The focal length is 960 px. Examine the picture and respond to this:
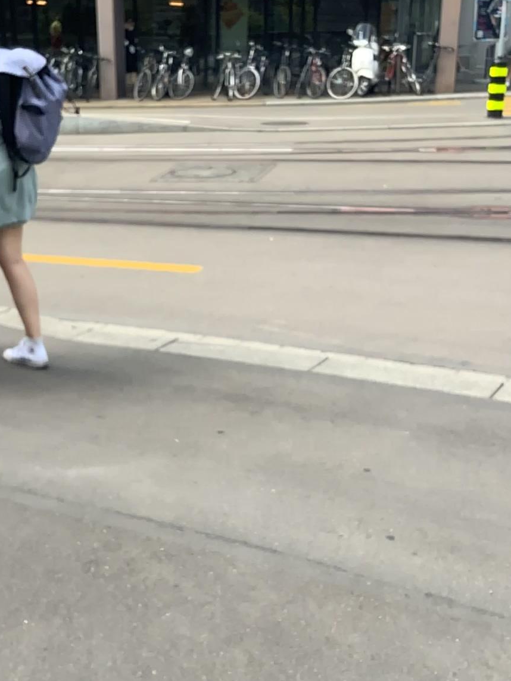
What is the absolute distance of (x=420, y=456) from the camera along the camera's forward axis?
11.0ft

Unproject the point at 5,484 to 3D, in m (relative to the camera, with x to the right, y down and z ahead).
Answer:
(-0.82, 0.47, 3.14)

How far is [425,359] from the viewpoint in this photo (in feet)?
14.3

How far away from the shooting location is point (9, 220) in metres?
4.11

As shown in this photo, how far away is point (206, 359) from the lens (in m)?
4.38

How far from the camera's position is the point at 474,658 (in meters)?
2.28

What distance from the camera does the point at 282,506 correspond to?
9.85 feet

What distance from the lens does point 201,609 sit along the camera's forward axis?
8.11 feet

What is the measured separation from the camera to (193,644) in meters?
2.33

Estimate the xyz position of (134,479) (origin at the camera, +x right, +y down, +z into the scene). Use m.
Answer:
(-0.40, 0.46, 3.18)

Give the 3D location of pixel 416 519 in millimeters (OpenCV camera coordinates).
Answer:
(486, 542, 2920)

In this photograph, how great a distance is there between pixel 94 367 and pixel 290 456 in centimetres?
127

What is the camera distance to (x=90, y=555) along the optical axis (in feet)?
8.91
